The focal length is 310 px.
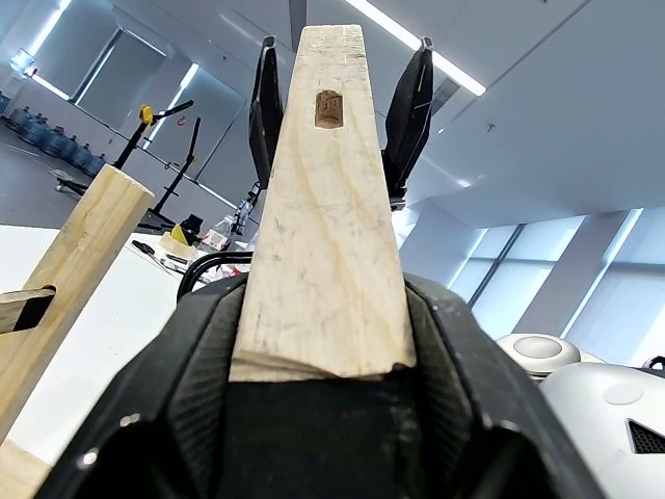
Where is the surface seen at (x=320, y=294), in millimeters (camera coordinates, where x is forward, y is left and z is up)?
(78, 3, -7)

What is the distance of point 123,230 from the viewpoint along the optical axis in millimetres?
240

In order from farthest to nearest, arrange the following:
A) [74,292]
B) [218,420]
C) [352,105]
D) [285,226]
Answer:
1. [74,292]
2. [352,105]
3. [285,226]
4. [218,420]

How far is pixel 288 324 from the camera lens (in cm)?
7.4

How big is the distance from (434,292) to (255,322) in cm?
4.3

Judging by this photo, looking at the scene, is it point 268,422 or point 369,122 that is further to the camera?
point 369,122

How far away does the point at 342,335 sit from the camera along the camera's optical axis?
73 millimetres

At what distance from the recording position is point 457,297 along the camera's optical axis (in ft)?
0.233

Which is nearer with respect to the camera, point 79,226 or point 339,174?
point 339,174

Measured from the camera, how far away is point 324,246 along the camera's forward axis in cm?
8.5

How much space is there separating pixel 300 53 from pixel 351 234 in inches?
4.13

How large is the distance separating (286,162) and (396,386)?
74mm

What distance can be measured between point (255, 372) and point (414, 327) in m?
0.038

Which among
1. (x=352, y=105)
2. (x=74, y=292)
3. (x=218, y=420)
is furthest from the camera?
(x=74, y=292)

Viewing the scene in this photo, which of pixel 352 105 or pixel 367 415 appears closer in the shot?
pixel 367 415

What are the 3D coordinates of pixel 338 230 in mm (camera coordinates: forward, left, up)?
(88, -1, 10)

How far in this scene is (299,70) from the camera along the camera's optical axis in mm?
137

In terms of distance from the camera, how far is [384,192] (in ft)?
0.316

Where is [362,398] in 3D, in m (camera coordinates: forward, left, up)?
(0.067, -0.006, -0.028)

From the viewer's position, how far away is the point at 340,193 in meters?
0.095

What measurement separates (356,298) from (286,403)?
0.028m

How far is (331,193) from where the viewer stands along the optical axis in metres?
0.095

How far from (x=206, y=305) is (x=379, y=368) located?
0.133ft
